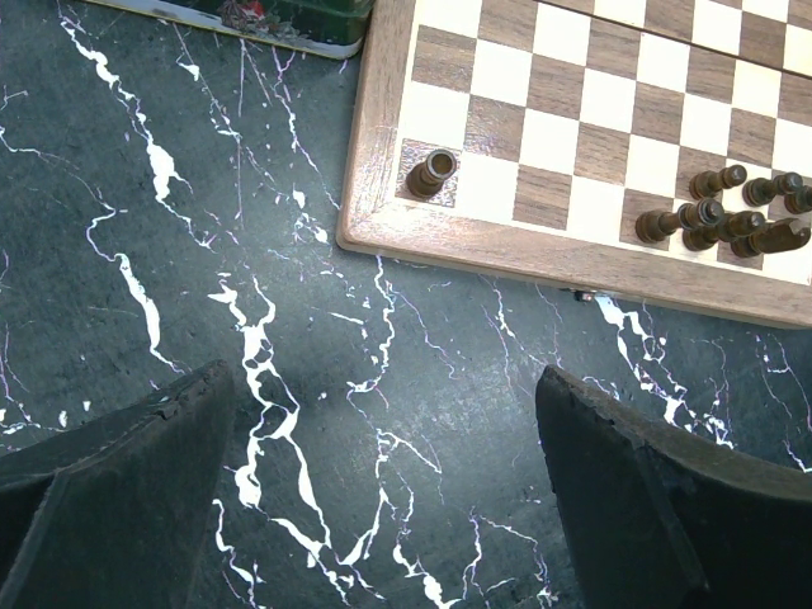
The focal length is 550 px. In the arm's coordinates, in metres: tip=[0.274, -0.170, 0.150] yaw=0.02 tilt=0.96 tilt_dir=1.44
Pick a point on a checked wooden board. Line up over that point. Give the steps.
Checked wooden board: pixel (582, 108)
Going straight down, the gripper lands at: (330, 362)
Gap right in the image ≈ 0.129 m
Gap up in the image ≈ 0.133 m
Image right, in the arm's axes = (cos(yaw), sin(yaw)) = (cos(0.02), sin(0.02)) = (1.000, 0.020)
Image up, in the arm's axes = (-sin(yaw), cos(yaw)) = (-0.020, 1.000)
Move = gap right × image right + gap up × image up = 0.129 × (1.000, 0.020) + 0.133 × (-0.020, 1.000) = (0.126, 0.136) m
New position = tip + move = (0.274, -0.170) + (0.126, 0.136) = (0.400, -0.034) m
Distance to move = √(0.126² + 0.136²) = 0.185 m
Lined up to begin with (within 0.02 m)? 0.185 ≥ 0.02, so no
